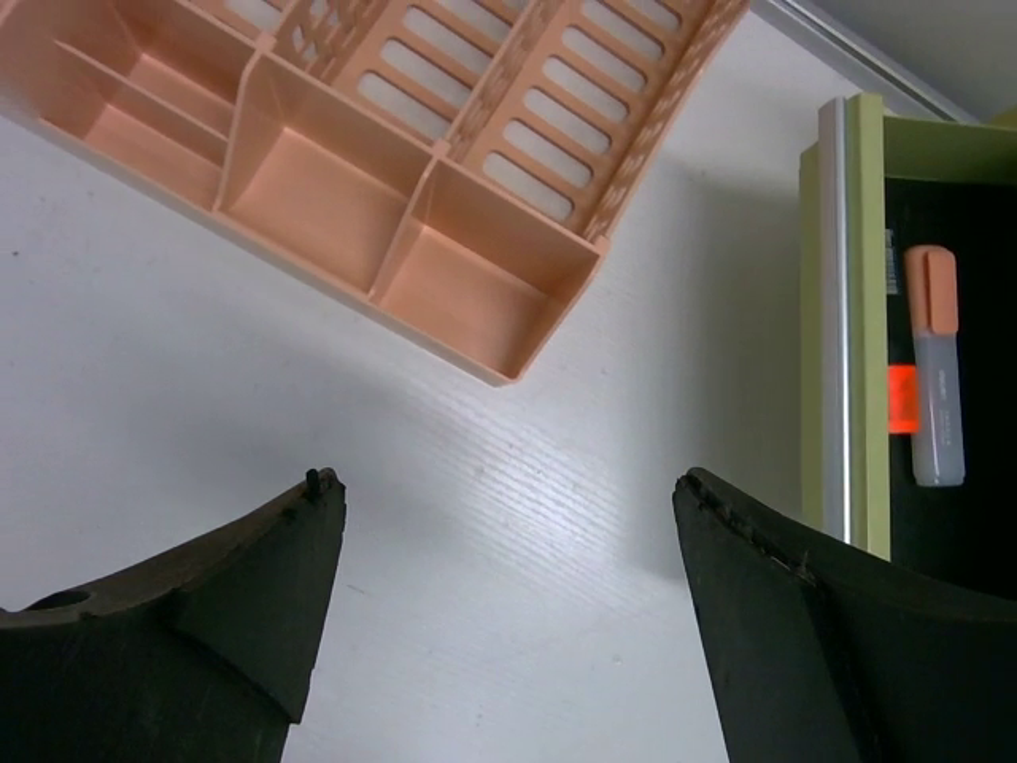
> If a level laser beam moves upward across the image from its bottom, which of the orange cap at (x=930, y=266) or the silver strip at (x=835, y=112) does it cross first?
[A] the orange cap
[B] the silver strip
[A] the orange cap
> If this photo were turned upside down, which would then appear lower in it: the silver strip or the orange cap at (x=930, y=266)?
[A] the orange cap
[B] the silver strip
[B] the silver strip
> With the camera turning leftward, would whatever is at the centre of the current view leave the shot earlier or later than the silver strip?
[A] earlier
[B] later
[B] later
> To back away from the silver strip, should the gripper move toward the right or left side of the image?
[A] left
[B] right
[A] left
